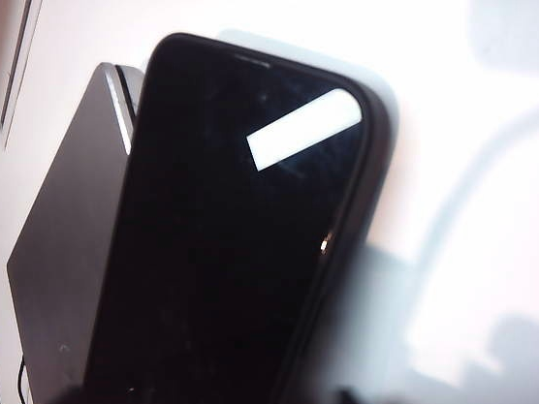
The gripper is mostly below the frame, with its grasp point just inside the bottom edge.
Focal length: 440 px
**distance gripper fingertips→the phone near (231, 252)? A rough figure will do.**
approximately 4 centimeters

